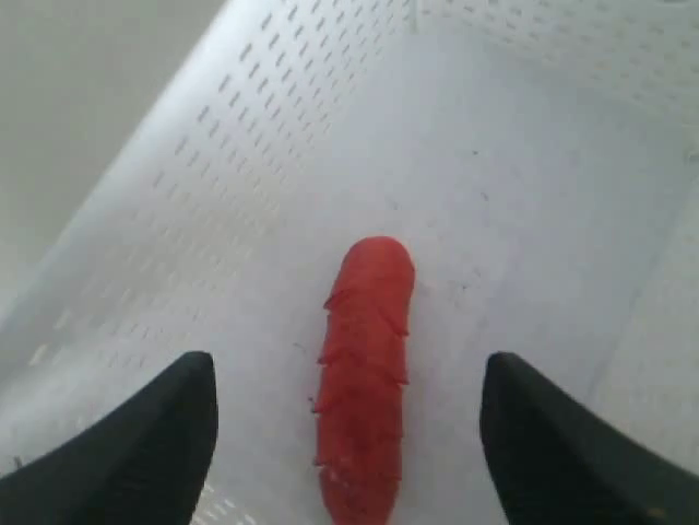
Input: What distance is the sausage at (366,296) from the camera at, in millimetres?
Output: 179
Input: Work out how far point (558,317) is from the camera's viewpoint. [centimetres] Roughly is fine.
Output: 19
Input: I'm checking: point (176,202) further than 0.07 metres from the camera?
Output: yep
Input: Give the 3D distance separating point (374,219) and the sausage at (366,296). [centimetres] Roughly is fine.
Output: 4
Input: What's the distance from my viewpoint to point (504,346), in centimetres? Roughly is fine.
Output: 19
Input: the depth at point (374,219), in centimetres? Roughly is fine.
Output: 20
